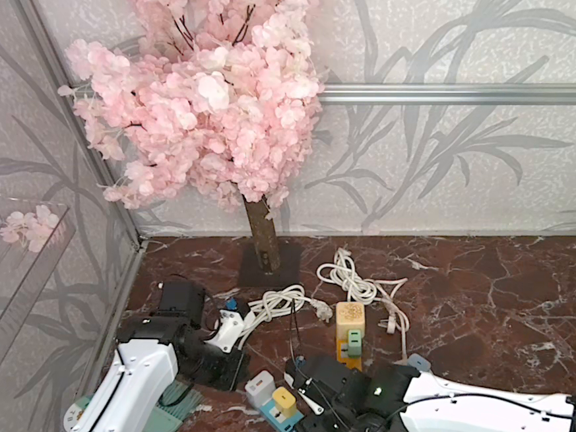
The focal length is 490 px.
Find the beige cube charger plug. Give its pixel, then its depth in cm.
(350, 314), 97.1 cm
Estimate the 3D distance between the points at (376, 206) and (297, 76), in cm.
57.8
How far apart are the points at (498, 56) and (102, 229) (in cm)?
93.6
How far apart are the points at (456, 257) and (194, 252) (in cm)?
64.7
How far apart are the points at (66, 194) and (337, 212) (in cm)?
59.5
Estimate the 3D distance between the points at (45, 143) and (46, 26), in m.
0.205
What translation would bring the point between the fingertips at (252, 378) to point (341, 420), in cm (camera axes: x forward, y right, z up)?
-22.6, 15.6, -0.6
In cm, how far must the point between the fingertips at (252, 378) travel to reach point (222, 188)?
35.7
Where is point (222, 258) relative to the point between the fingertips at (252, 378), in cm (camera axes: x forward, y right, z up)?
34.4, -14.0, 22.1
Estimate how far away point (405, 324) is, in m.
1.026
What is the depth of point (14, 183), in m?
0.835
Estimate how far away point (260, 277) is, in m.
1.144
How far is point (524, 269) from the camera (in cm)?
116.4
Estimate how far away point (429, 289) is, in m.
1.125
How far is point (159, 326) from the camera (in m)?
0.605
